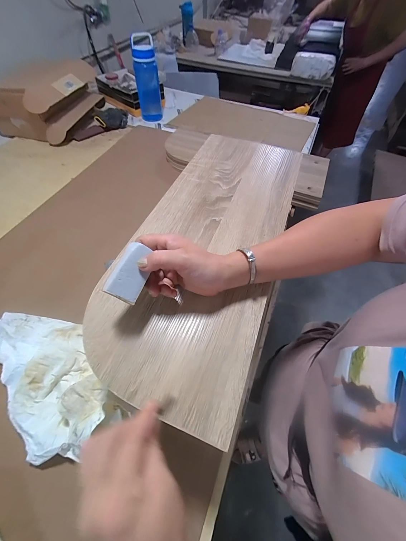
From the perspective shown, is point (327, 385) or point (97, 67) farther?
point (97, 67)

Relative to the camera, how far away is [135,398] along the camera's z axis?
238 millimetres

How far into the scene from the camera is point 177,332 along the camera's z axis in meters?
0.276

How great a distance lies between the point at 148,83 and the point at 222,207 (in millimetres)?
1019

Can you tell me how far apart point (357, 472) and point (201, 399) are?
14.4 cm

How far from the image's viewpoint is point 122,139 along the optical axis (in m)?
0.951

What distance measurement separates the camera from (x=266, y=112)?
120.0 centimetres

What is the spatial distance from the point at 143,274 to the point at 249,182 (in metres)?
0.325

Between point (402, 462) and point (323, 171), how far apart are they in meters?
0.828

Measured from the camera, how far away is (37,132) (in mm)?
882

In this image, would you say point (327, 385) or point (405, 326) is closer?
point (405, 326)

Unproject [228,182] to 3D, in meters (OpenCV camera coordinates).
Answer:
(0.053, -0.184, 0.454)

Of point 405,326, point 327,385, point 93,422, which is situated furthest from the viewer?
point 93,422

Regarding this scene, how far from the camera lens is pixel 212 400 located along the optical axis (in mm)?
238

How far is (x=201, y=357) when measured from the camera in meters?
0.261

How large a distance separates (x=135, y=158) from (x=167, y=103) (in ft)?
2.046

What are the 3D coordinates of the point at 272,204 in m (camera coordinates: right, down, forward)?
(0.135, -0.127, 0.418)

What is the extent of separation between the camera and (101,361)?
0.256 meters

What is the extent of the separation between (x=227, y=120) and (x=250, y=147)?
0.695 m

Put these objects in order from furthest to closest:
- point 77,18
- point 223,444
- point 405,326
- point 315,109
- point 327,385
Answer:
1. point 315,109
2. point 77,18
3. point 327,385
4. point 223,444
5. point 405,326

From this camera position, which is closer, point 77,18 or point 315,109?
point 77,18

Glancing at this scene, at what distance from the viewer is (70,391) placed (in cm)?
34.8

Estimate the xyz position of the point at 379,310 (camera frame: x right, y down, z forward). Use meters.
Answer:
(0.190, 0.043, 0.233)
